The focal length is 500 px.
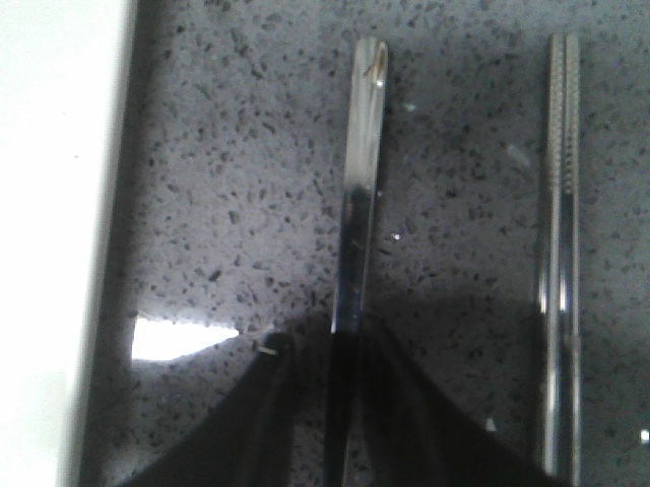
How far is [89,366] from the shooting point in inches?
4.84

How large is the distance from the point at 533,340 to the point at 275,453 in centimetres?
8.0

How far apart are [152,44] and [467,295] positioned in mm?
103

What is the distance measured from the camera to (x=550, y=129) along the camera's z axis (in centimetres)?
12.8

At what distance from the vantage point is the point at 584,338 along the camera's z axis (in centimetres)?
12.8

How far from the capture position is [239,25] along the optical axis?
5.08 inches

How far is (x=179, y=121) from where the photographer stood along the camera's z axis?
129mm

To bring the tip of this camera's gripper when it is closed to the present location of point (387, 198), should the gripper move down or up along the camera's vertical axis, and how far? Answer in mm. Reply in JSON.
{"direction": "up", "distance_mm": 41}

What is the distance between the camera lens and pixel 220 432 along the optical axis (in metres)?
0.074

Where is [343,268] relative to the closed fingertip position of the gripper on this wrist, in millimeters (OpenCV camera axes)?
(3, -23, 10)

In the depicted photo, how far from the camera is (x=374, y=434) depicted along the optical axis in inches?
3.91

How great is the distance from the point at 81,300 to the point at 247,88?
0.215ft

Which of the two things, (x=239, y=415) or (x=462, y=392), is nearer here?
(x=239, y=415)

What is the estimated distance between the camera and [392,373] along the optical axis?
0.091 metres

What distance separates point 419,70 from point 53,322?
0.113m

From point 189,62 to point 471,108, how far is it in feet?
0.240

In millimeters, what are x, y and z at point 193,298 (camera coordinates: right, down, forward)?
(-33, 17, 128)

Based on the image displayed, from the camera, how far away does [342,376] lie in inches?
4.98

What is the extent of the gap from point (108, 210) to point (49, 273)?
0.073 ft

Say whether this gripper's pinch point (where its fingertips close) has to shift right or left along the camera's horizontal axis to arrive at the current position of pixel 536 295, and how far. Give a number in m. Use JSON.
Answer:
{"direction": "right", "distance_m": 0.052}

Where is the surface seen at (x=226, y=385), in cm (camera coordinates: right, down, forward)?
(-2.4, 3.9, 12.8)

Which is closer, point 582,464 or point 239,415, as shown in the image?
point 239,415

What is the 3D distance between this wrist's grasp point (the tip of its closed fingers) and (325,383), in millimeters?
13

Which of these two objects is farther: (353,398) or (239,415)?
(353,398)

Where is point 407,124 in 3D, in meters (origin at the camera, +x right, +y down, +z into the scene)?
(0.022, -0.028, 0.129)
